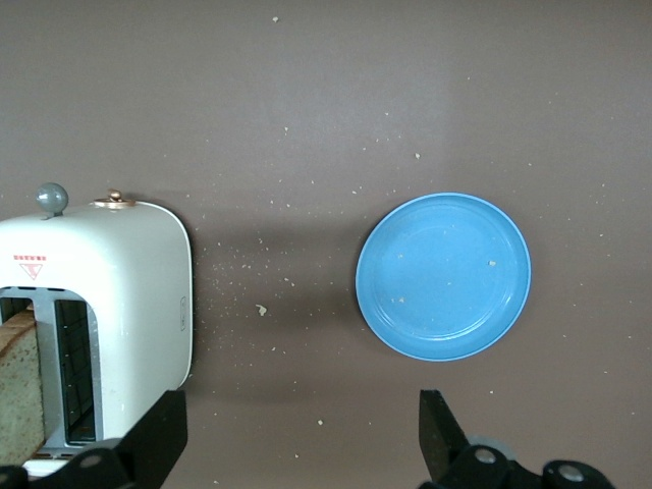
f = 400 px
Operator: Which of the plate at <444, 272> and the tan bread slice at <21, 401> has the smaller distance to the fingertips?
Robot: The tan bread slice
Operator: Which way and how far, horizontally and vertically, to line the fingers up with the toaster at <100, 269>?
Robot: Left by 16.4 cm, up by 3.5 cm
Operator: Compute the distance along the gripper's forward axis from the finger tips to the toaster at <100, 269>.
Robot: About 13.8 cm
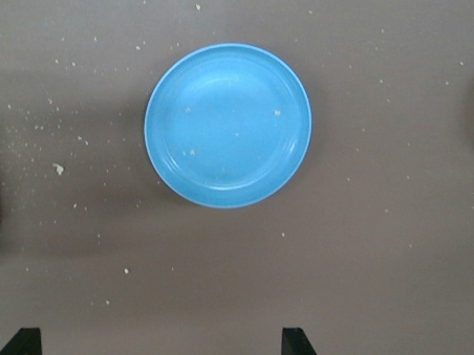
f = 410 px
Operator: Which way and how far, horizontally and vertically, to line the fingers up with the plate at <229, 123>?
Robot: Right by 5.8 cm, up by 10.5 cm
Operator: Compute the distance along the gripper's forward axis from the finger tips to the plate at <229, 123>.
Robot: About 34.3 cm
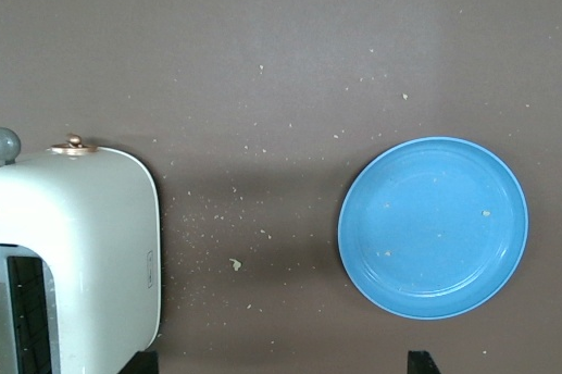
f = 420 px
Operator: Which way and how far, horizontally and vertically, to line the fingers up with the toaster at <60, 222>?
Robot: Left by 16.4 cm, up by 3.6 cm
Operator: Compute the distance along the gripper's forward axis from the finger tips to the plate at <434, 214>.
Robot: About 29.2 cm
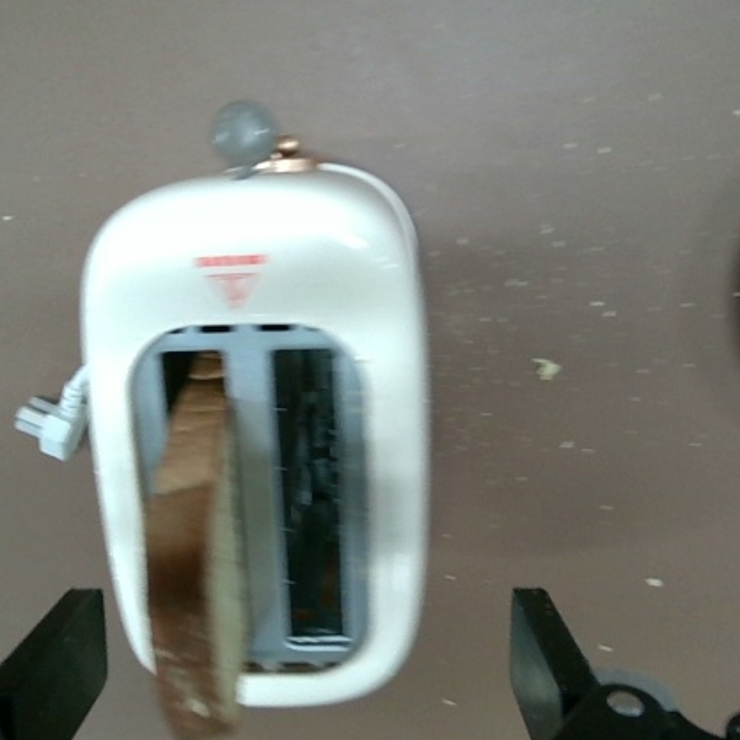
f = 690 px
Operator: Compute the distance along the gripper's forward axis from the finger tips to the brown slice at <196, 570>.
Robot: About 3.6 cm
